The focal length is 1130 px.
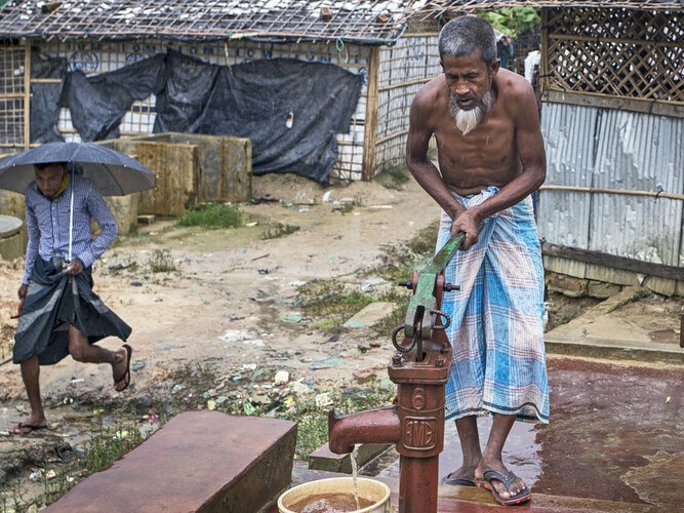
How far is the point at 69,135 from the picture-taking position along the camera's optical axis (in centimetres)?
1755

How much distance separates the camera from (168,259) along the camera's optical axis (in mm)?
11728

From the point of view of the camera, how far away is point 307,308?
9745mm

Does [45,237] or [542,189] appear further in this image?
[542,189]

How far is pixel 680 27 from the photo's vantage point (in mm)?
8233

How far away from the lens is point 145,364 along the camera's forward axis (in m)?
7.97

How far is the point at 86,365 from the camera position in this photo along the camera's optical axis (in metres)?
8.02

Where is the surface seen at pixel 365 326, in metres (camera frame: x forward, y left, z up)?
(8.77, -0.18, -0.55)

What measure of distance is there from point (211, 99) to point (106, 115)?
1737 mm

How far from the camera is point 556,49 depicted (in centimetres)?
886

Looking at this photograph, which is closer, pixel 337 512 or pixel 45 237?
pixel 337 512

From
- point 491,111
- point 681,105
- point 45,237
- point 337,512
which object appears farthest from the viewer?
point 681,105

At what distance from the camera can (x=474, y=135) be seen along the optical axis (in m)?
4.16

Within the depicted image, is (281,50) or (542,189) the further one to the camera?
(281,50)

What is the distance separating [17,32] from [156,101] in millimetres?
2179

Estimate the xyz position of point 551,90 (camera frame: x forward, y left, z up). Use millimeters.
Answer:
(8970, -1678, 1331)

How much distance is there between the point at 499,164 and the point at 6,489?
127 inches

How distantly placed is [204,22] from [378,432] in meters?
13.9

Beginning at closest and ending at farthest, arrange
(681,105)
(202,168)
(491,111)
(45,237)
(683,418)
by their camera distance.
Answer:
(491,111), (683,418), (45,237), (681,105), (202,168)

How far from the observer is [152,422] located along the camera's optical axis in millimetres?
6898

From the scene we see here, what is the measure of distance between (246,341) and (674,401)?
3.91 meters

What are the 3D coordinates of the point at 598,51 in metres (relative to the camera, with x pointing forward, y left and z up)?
(8.67, -1.99, 1.59)

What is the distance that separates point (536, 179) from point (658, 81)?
4.77 meters
